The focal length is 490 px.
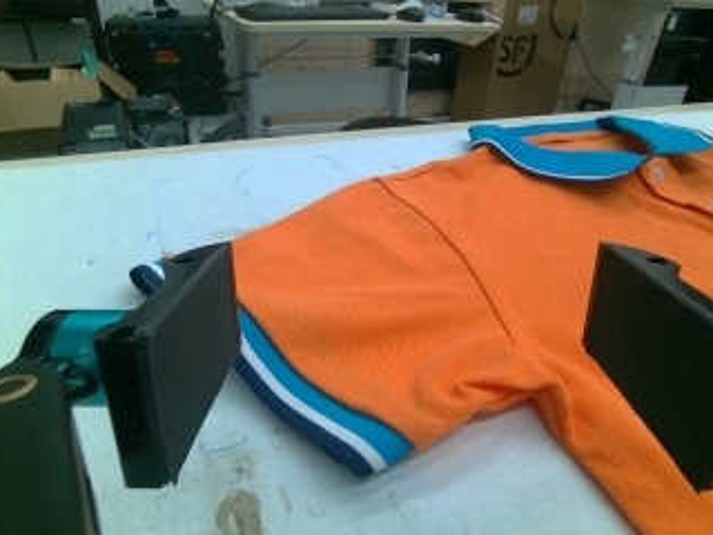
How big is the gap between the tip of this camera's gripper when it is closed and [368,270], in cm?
12.0

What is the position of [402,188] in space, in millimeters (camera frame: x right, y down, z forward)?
(29, -50, 303)

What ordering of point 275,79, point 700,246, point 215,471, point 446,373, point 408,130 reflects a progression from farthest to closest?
point 275,79
point 408,130
point 700,246
point 446,373
point 215,471

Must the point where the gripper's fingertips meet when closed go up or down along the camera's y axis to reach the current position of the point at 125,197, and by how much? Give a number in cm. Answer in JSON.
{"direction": "up", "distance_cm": 4.4}

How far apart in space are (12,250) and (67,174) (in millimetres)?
92

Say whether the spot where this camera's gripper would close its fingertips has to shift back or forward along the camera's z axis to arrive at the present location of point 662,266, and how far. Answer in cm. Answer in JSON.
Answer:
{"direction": "back", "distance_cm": 2.5}

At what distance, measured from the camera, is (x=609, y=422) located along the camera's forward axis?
160 millimetres

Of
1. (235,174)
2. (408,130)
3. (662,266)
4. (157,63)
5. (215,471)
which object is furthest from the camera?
(157,63)

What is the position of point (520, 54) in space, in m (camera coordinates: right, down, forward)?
(0.871, -1.131, 2.535)

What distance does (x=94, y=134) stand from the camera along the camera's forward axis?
1320mm

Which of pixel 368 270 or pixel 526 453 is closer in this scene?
pixel 526 453

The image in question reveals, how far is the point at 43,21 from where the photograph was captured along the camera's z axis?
7.869ft

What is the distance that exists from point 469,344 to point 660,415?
0.107 metres

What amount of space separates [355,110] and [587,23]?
155.9 cm

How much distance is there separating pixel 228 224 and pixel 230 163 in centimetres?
8.9

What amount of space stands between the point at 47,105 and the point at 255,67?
0.857 metres

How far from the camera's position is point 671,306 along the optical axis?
0.076 m

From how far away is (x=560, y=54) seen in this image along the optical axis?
2.623 m

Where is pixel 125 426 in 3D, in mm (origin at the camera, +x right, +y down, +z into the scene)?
(-33, 23, 70)

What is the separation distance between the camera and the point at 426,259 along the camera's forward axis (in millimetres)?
241

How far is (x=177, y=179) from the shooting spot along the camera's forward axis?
315 mm

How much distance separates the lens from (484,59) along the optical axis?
2540 mm

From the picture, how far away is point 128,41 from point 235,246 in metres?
2.599

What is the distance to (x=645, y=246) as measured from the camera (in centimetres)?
26.7

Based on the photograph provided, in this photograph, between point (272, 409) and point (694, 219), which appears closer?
point (272, 409)

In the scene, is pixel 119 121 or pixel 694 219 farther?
pixel 119 121

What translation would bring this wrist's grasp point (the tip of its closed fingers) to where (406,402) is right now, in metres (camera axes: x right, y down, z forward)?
(0.003, 0.042, 0.045)
